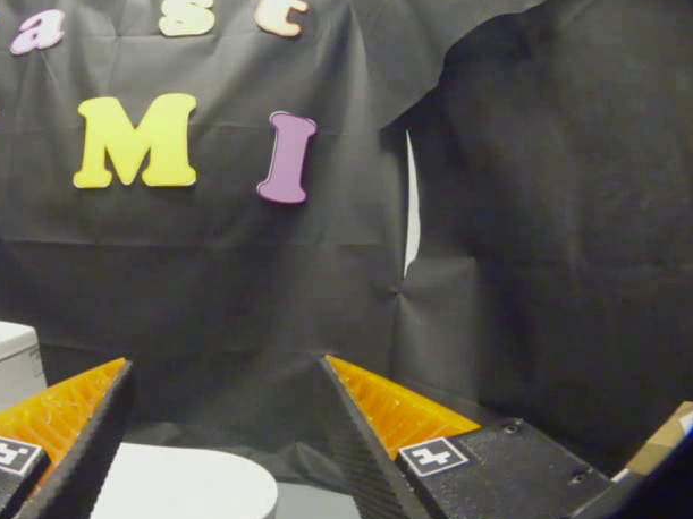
Which one's nearer, pixel (463,184) or pixel (160,226)? Answer in a sentence.
Pretty sure it's pixel (463,184).
i need the depth for pixel (421,286)
Answer in a sentence.
Its depth is about 93.6 centimeters.
How far off is pixel (301,322) from whoever took this picture? Tell me briefly.
Somewhere near 108.7 centimeters.
For this image, determine the depth of pixel (162,139). Tell me briefly.
91.6 centimeters from the camera.
What distance is pixel (94,357) from the camera at? Tell me briefly.
Close to 91.7 centimeters.
Pixel (322,292) — depth? Tell me briefly.
Depth: 108.0 centimeters.
What distance is there between pixel (160,226) and pixel (301,322)? Tell me briefly.
approx 53.4 centimeters
